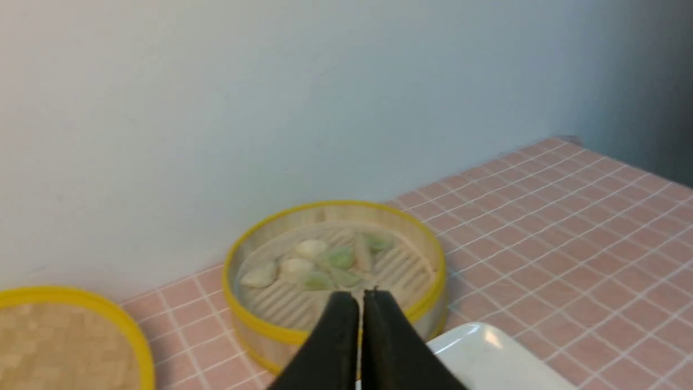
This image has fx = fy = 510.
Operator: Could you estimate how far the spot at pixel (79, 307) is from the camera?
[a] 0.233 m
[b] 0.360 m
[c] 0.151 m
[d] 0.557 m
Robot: d
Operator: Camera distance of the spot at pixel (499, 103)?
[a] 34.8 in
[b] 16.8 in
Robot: a
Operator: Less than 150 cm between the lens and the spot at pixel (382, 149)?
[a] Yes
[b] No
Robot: a
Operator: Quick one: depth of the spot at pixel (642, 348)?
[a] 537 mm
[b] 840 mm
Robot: a
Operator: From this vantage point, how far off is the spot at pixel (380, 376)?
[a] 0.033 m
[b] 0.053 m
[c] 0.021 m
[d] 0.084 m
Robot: d
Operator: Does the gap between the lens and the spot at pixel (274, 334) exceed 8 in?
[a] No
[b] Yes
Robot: b
